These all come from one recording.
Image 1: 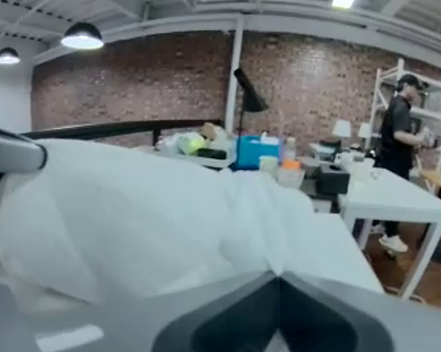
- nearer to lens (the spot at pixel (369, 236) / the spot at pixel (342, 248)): The spot at pixel (342, 248)
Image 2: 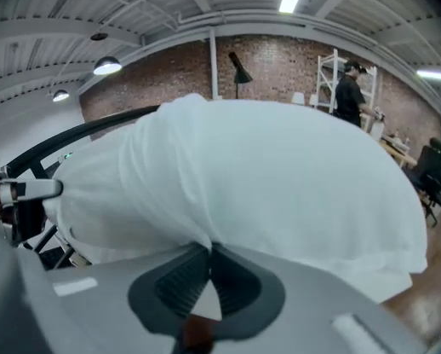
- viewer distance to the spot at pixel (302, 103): 168.6 cm
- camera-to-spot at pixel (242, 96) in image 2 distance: 248.2 cm
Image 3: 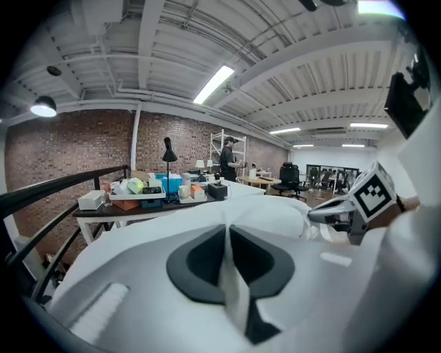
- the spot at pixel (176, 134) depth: 262.8 cm
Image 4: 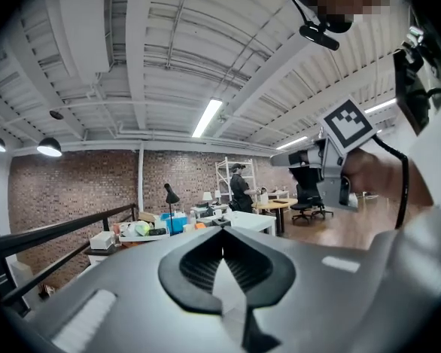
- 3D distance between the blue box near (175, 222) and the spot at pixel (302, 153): 121.8 cm
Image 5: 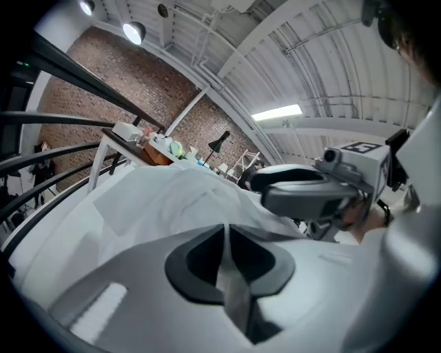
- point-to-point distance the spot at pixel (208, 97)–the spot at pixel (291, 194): 325.4 cm
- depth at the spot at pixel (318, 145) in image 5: 215.4 cm
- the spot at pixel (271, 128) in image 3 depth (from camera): 460.7 cm
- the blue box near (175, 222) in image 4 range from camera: 108.9 cm
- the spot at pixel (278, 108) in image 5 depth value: 149.7 cm
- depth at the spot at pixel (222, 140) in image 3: 274.3 cm
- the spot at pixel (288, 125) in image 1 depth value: 275.3 cm
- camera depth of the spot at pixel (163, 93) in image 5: 204.0 cm
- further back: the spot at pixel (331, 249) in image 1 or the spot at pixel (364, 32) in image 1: The spot at pixel (364, 32) in image 1
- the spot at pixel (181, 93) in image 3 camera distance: 232.1 cm
